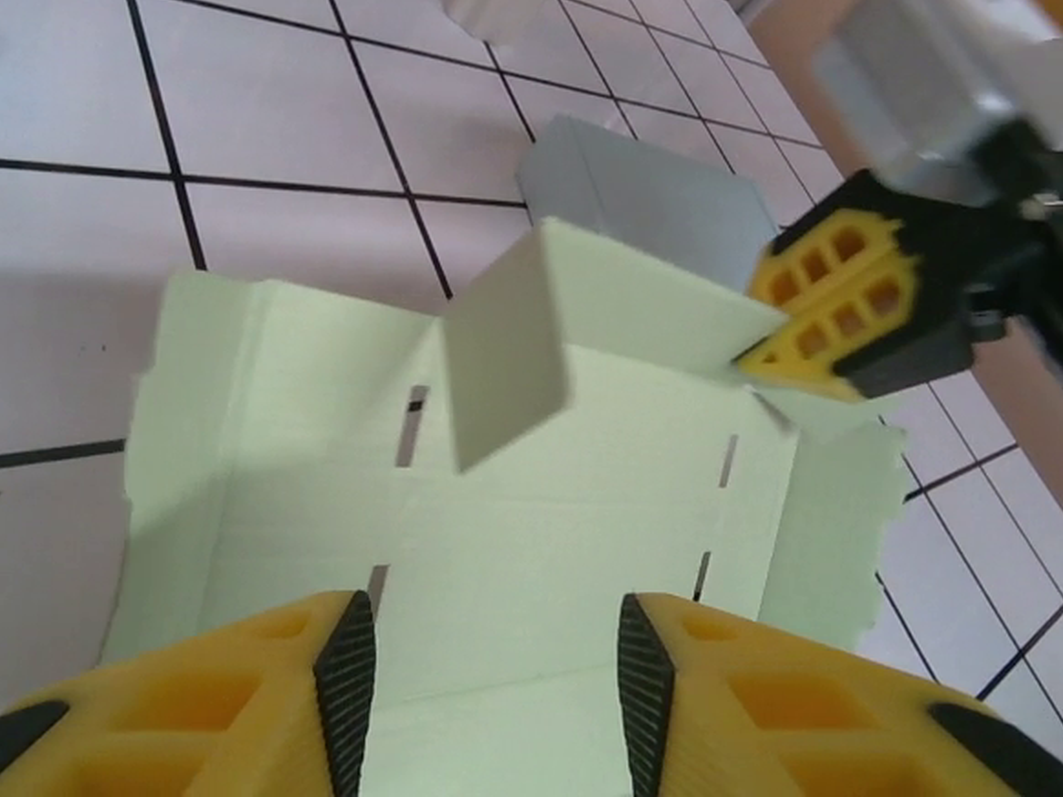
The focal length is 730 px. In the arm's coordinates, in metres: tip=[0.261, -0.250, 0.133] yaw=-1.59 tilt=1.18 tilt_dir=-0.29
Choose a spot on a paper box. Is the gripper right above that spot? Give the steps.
Paper box: pixel (536, 454)
Where the gripper would land: (221, 754)
Error right in the picture ≈ 0.055 m
Error up in the picture ≈ 0.073 m
Picture right, in the arm's axes = (cos(yaw), sin(yaw)) = (cos(-1.59), sin(-1.59)) = (-0.019, -1.000)
Picture up, in the arm's axes = (-sin(yaw), cos(yaw)) = (1.000, -0.019)
Move = error right × picture right + error up × picture up = 0.055 × (-0.019, -1.000) + 0.073 × (1.000, -0.019) = (0.072, -0.056) m
Goal = tip + move = (0.261, -0.250) + (0.072, -0.056) = (0.333, -0.306) m
Distance to move = √(0.072² + (-0.056)²) = 0.091 m
Lined up (within 0.02 m)? 0.091 ≥ 0.02, so no
